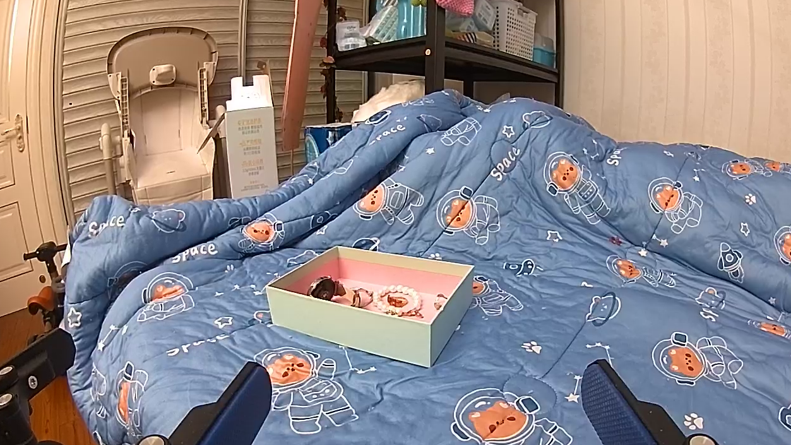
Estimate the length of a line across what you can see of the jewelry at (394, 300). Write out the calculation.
Actual size ~ 5.8 cm
Edge pixels: (374, 300), (421, 300)
Size in the image = 421 - 374 = 47 px
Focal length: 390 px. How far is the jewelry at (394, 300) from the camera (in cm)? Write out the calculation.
Distance from the camera = focal length * actual size / size in the image = 390 * 5.8 / 47 = 48.1 cm
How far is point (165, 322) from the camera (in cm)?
37.4
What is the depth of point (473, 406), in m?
0.306
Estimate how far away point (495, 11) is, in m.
1.094
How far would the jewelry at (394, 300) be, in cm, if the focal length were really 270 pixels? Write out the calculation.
Distance from the camera = focal length * actual size / size in the image = 270 * 5.8 / 47 = 33.3 cm
